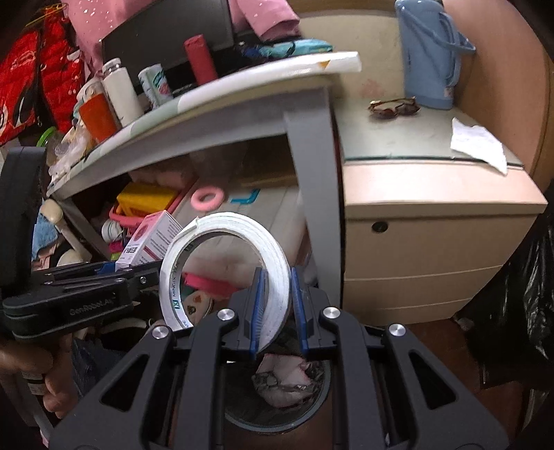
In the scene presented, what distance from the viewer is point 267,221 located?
0.337 m

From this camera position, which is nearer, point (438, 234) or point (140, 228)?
point (140, 228)

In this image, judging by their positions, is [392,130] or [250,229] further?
[392,130]

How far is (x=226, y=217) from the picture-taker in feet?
0.490

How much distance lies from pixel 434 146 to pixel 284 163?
0.920 ft

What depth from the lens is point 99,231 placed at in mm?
679

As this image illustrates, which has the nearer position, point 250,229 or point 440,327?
point 250,229

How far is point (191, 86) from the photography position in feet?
1.701

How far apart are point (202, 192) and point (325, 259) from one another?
271 millimetres

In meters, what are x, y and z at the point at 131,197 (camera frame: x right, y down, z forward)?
(-0.355, -0.059, 0.429)

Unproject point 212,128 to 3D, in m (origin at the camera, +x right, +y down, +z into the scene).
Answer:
(-0.079, -0.114, 0.234)

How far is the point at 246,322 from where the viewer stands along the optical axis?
78 mm

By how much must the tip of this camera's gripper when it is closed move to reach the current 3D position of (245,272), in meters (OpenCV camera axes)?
(-0.044, 0.031, 0.148)

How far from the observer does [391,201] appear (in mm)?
228

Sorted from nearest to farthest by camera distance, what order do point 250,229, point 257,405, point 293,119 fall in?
point 250,229 < point 293,119 < point 257,405

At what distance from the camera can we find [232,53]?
0.447 meters

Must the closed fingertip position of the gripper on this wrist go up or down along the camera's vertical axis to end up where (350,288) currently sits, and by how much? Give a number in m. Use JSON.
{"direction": "down", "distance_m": 0.102}

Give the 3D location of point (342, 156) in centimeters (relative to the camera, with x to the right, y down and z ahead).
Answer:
(10.1, -10.2, 31.1)

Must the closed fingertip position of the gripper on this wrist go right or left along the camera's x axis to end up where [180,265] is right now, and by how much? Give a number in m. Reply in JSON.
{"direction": "left", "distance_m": 0.074}

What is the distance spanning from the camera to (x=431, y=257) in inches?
11.45

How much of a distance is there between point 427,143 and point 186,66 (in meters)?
0.657

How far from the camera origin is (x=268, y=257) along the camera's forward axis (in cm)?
13.1

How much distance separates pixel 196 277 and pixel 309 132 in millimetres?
280

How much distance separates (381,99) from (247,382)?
0.960 m

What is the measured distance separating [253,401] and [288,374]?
14.2cm

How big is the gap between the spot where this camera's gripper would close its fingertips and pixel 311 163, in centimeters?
16.5

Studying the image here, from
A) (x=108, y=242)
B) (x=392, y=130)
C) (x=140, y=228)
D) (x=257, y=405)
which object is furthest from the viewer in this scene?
(x=108, y=242)
